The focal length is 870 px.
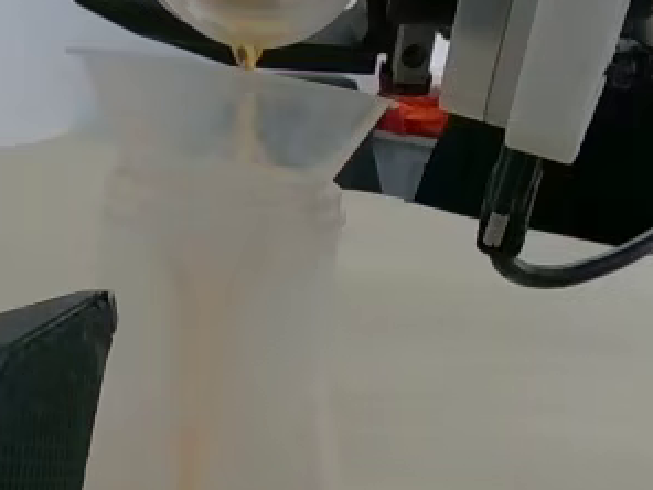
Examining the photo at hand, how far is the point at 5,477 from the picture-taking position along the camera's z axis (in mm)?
69

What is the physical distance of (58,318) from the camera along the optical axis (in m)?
0.087

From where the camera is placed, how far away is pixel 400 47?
20.1 centimetres

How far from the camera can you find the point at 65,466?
0.273ft

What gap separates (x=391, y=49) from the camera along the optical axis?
20.5 centimetres

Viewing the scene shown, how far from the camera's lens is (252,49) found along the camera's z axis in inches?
7.52

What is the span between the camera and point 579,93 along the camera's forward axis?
5.99 inches

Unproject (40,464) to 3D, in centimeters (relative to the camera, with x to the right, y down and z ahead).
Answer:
(-2.5, 1.9, 7.6)

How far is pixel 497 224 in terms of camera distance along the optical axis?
19.2cm

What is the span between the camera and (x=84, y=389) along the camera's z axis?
0.091 metres
